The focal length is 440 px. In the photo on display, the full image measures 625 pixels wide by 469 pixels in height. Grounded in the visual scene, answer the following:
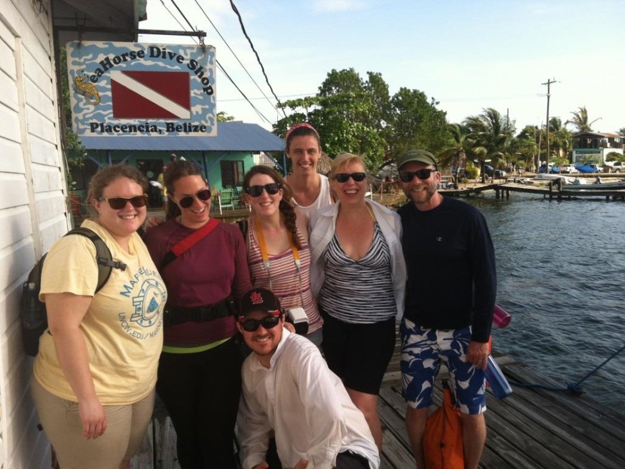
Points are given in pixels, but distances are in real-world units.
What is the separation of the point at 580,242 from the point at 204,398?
22944 mm

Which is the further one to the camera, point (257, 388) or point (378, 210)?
point (378, 210)

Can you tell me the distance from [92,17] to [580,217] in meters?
32.3

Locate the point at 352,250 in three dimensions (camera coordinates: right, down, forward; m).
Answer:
(0.25, 0.10, 2.81)

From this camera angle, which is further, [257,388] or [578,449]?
[578,449]

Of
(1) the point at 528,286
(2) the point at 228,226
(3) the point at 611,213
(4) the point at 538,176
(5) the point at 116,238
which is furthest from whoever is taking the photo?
(4) the point at 538,176

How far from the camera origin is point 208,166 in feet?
68.3

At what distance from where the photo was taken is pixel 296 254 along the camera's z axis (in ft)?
9.06

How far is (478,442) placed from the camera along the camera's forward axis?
2.78 meters

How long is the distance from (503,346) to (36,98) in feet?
31.3

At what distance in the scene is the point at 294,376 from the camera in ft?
7.21

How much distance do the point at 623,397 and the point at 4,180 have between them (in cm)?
899

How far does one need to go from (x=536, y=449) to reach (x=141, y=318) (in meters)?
3.27

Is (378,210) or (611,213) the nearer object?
(378,210)

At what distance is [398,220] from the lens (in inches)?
112

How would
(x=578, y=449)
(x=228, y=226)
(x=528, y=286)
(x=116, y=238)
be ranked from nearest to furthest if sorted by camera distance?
(x=116, y=238), (x=228, y=226), (x=578, y=449), (x=528, y=286)

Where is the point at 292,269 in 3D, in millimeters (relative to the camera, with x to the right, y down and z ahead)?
(-126, 217, 2732)

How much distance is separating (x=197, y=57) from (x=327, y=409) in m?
2.99

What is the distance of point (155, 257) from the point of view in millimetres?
2376

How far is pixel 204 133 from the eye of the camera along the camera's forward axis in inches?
151

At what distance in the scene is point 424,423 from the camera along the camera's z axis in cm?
292

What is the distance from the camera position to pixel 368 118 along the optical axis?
121ft

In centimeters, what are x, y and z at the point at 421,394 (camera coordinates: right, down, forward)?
(69, 101, 283)
